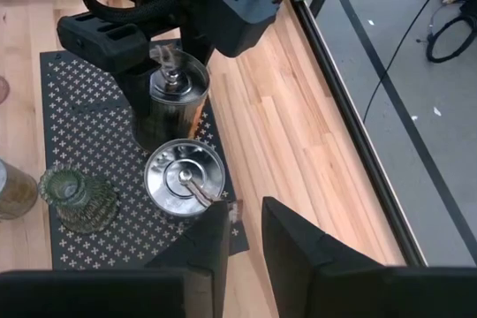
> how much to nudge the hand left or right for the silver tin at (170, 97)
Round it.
The left-right offset of the silver tin at (170, 97) with respect to the end effector is 0.06 metres left.
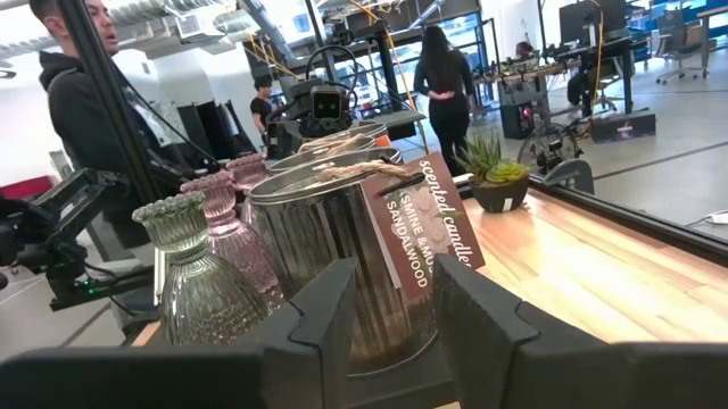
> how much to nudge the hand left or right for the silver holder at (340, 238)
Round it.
The left-right offset of the silver holder at (340, 238) with respect to the end effector is 0.02 metres left.
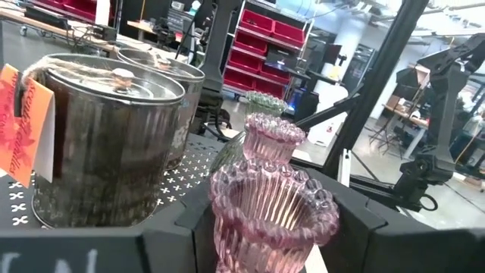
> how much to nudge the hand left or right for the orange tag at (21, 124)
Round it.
The left-right offset of the orange tag at (21, 124) with respect to the end effector is 0.11 metres left.
